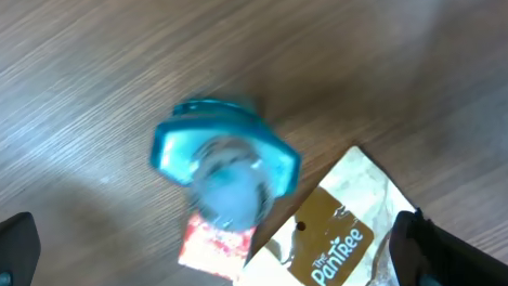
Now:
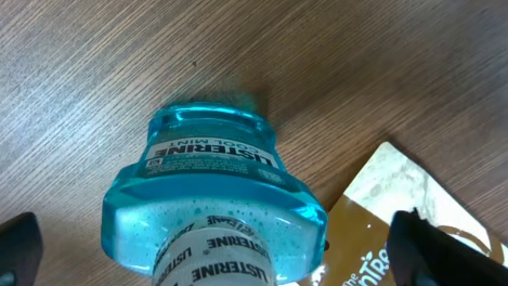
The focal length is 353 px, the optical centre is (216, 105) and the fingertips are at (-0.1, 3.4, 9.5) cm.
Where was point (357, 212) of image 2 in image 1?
[330, 202]
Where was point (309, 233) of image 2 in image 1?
[291, 160]
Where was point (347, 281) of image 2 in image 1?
[317, 260]
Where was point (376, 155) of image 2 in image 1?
[346, 156]
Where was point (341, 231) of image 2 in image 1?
[316, 215]
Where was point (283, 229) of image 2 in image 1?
[273, 155]
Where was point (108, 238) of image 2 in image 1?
[155, 155]
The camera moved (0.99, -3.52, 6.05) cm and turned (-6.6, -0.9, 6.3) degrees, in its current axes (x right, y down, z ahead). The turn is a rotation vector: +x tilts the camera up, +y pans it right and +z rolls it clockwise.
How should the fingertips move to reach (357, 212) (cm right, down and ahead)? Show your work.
In image 1: (330, 202)
Lens distortion: small
Corrected for the turn = (330, 202) rotated by (6.6, 0.9, -6.3) degrees = (341, 147)
Parallax in y = 147 - 212 = -65 px
Pixels from centre = 147 - 105 = 42 px
Depth = (focal length · move down - pixels from centre · move ahead) / parallax = (353 · (-3.52) - 42 · 6.05) / (-65) = (-1242.56 - 254.1) / (-65) = -1496.66 / (-65) = 23.0 cm
Right of the camera ≈ 9.3 cm
Down from the camera ≈ 7.0 cm
From the fingertips = (right, down, depth) - fingertips = (9.3, 7.0, 23.0) - (-0.1, 3.4, 9.5) = (9.4, 3.6, 13.5) cm
Between the fingers? no
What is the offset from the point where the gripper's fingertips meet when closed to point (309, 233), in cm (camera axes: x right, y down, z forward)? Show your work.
In image 1: (291, 160)
Lens distortion: small
Corrected for the turn = (291, 160) rotated by (6.6, 0.9, -6.3) degrees = (299, 110)
Parallax in y = 110 - 233 = -123 px
Pixels from centre = 110 - 105 = 5 px
Depth = (focal length · move down - pixels from centre · move ahead) / parallax = (353 · (-3.52) - 5 · 6.05) / (-123) = (-1242.56 - 30.25) / (-123) = -1272.81 / (-123) = 10.3 cm
Right of the camera = (x - centre x) · depth / focal length = (309 - 216) · 10.3 / 353 = 2.7 cm
Down from the camera = (y - centre y) · depth / focal length = (233 - 105) · 10.3 / 353 = 3.7 cm
From the fingertips = (right, down, depth) - fingertips = (2.7, 3.7, 10.3) - (-0.1, 3.4, 9.5) = (2.8, 0.3, 0.8) cm
Between the fingers? maybe
